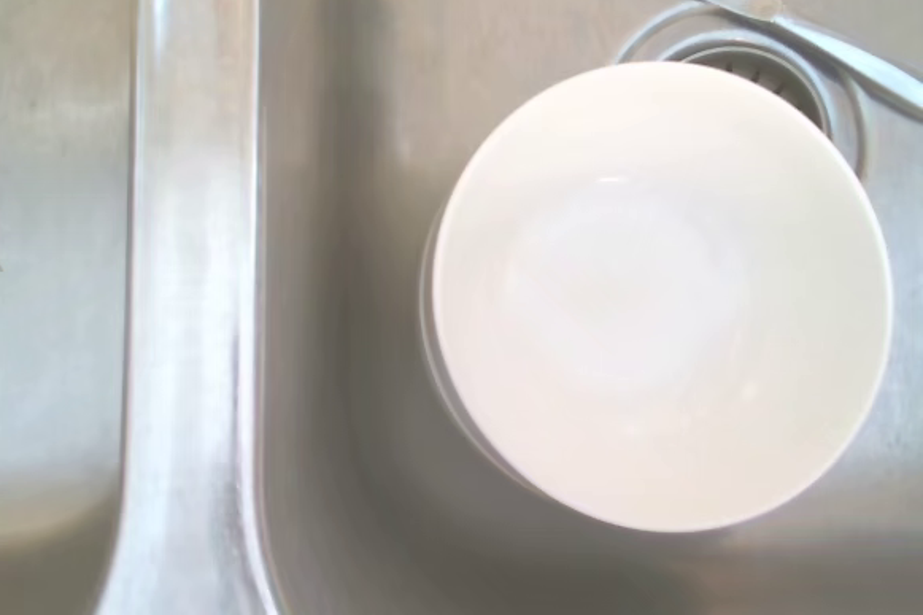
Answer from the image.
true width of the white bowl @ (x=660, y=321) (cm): 15
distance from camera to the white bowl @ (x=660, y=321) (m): 0.33
